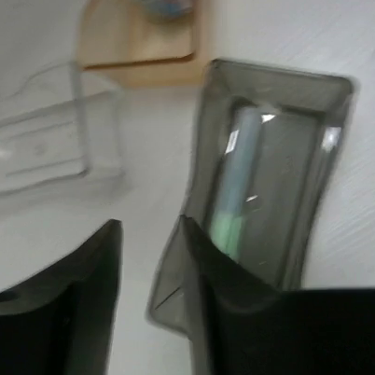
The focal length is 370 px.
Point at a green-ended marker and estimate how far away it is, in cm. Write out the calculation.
Location: (237, 185)
Edges: (221, 178), (250, 184)
Size in the image = sqrt((250 - 221)**2 + (184 - 178)**2) = 30 px
True size ~ 2.1 cm
Depth = focal length * true size / size in the image = 370 * 2.1 / 30 = 25.9 cm
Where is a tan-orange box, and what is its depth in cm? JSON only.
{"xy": [134, 45], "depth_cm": 29.6}
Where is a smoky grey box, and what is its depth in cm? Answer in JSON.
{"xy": [284, 175], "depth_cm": 25.7}
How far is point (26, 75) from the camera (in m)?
0.328
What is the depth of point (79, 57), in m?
0.311
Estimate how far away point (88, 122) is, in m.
0.307
